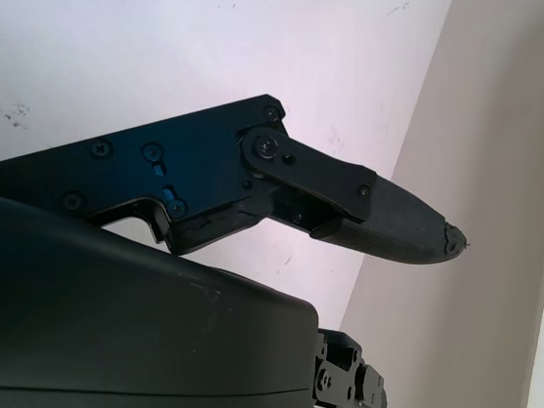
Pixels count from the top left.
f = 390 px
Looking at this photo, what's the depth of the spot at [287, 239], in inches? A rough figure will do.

~16 inches

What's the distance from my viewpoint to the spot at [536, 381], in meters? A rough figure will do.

~0.43 meters

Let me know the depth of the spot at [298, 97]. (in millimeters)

~369 millimeters

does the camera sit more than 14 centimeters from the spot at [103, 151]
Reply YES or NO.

NO

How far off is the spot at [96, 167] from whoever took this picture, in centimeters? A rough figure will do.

~7 centimeters

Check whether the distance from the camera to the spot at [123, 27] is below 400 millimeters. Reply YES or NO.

YES

